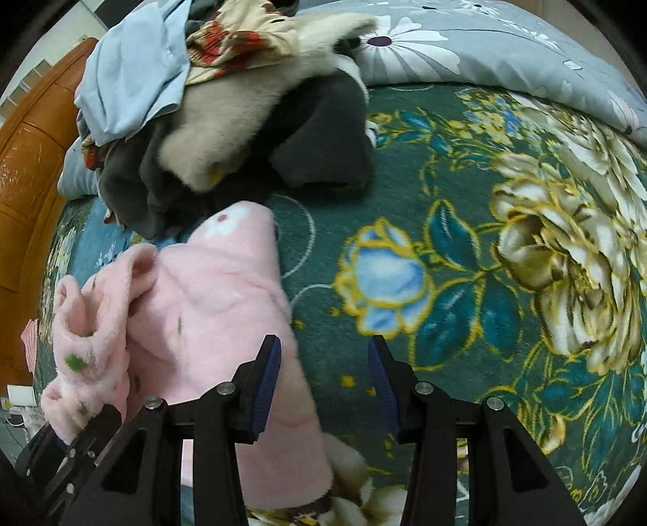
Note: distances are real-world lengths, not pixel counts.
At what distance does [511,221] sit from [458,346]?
0.333 ft

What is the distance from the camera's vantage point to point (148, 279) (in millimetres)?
140

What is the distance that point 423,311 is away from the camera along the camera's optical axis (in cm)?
14.4

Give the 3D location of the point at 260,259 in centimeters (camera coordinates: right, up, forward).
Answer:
(-3.6, 0.8, 14.4)

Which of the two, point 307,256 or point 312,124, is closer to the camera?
point 312,124

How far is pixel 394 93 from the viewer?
0.690ft

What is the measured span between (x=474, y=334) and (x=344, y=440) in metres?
0.107

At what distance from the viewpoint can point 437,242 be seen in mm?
154

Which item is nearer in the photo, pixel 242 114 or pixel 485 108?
pixel 242 114

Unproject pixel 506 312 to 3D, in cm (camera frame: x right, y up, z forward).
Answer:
(11.9, -2.5, 12.5)

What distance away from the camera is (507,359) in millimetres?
116

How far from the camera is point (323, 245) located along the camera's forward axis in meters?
0.179

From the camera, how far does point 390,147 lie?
188 millimetres

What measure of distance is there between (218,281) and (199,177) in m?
0.082

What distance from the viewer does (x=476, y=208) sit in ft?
0.498

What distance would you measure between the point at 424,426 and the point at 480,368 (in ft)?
0.306

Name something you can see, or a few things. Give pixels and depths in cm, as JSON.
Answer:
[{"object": "bedspread", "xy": [465, 243], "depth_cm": 14.8}]

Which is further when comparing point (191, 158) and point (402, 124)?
point (402, 124)
